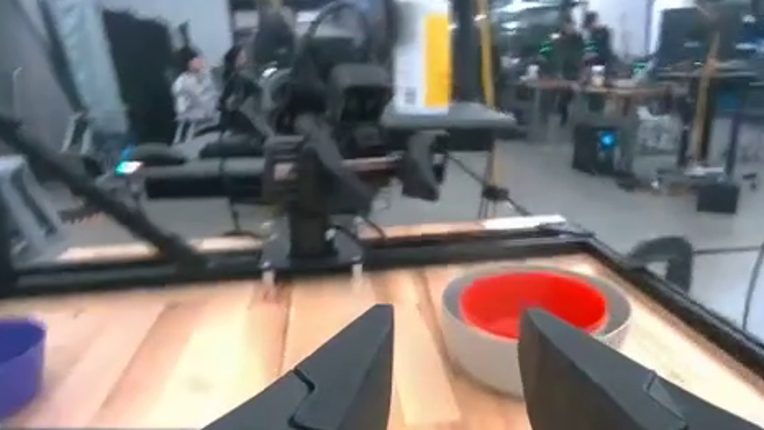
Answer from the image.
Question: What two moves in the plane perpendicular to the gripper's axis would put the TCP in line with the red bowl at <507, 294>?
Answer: Right by 7.1 cm, then down by 16.9 cm.

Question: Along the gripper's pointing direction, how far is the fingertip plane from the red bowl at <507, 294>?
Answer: 34.5 cm.

